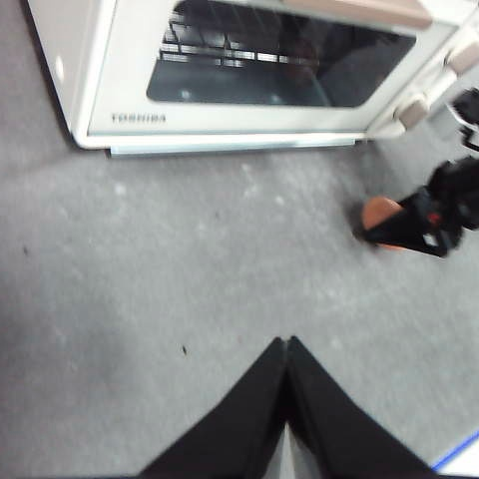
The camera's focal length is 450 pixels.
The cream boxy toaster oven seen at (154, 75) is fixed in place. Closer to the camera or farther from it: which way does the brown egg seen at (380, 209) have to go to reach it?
closer
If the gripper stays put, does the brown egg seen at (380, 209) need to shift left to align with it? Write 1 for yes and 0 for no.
1
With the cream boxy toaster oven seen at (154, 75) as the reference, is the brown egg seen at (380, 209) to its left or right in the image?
right
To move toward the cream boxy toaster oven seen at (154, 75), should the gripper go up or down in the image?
up
